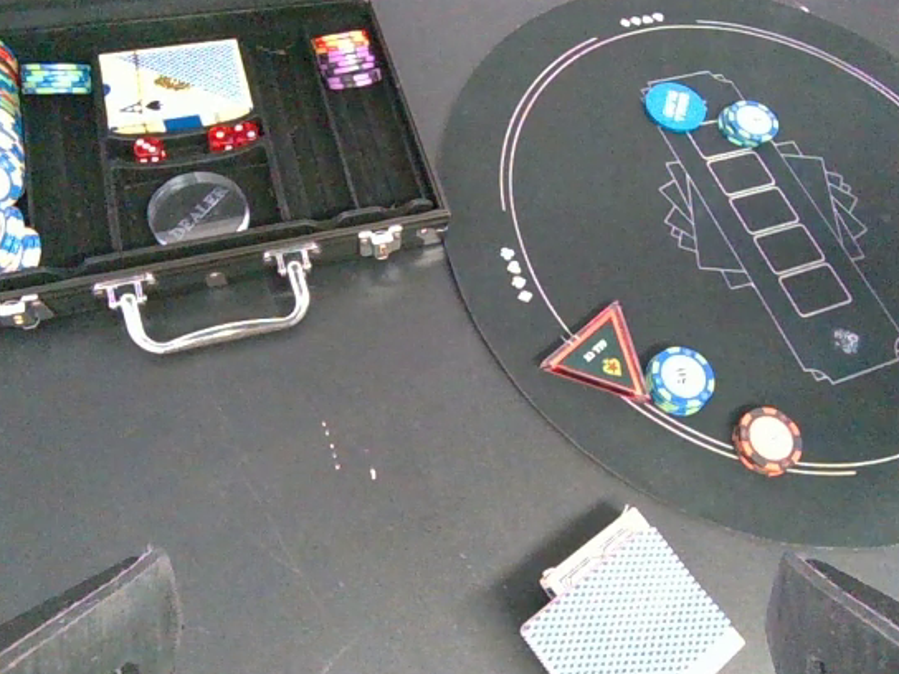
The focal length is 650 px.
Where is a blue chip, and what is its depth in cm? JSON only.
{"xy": [675, 104], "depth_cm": 50.5}
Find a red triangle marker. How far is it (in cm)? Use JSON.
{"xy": [597, 357], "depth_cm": 40.7}
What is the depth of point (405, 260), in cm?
42.8
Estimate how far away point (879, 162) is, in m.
0.51
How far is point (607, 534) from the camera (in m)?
0.35
